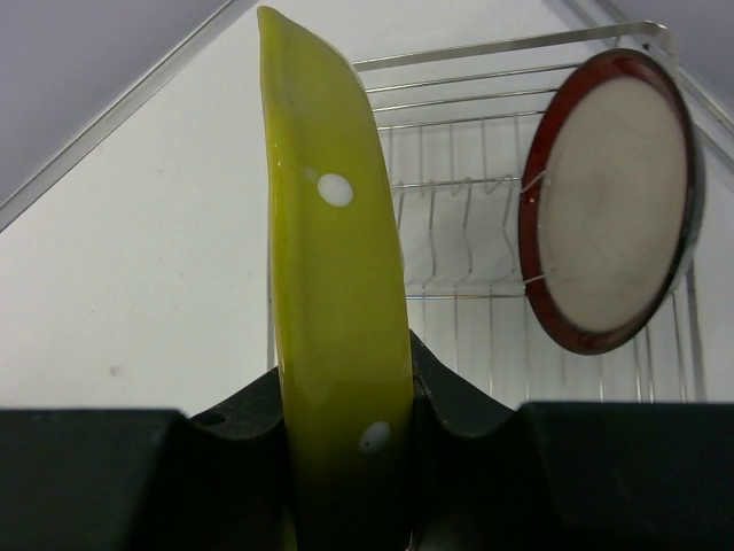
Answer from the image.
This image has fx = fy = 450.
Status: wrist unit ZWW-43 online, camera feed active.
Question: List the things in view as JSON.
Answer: ["yellow-green plate", "dark-red-rimmed beige plate", "wire dish rack", "black gripper fingers", "white surface"]

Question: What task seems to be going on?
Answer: A gripper seems to be placing a dish in a wire rack or taking it out.

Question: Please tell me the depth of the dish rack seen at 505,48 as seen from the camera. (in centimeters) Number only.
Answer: 34.7

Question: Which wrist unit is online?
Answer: ZWW-43

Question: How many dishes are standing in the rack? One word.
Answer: One

